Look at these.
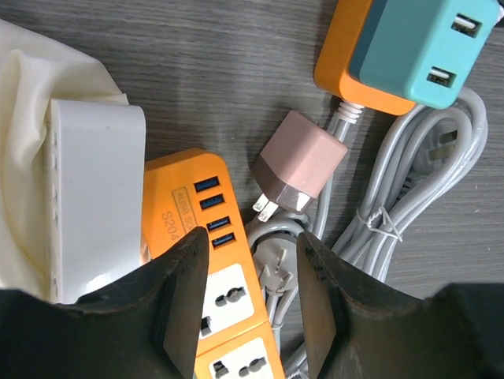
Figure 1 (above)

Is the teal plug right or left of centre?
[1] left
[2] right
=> [2] right
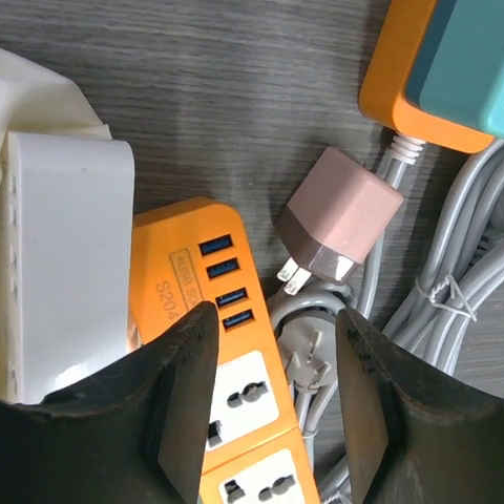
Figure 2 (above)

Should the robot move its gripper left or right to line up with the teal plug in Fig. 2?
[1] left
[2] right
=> [2] right
